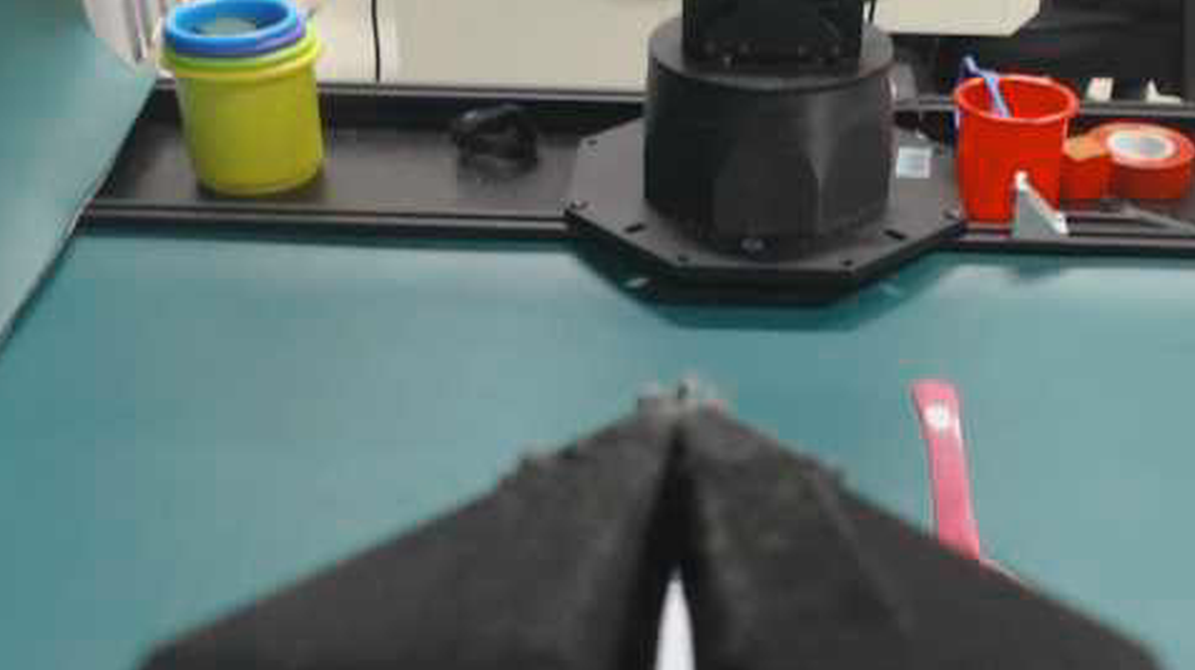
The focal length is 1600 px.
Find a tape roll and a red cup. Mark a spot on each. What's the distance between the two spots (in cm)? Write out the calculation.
Tape roll: pixel (1143, 161), depth: about 85.6 cm
Red cup: pixel (1012, 144), depth: about 81.5 cm
Difference across the image: about 7.9 cm
Depth difference = 85.6 - 81.5 = 4.1 cm
Distance = sqrt(difference across the image^2 + depth difference^2) = sqrt(7.9^2 + 4.1^2) = 8.9 cm
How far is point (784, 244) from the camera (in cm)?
75.2
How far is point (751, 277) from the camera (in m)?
0.738
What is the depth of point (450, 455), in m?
0.642
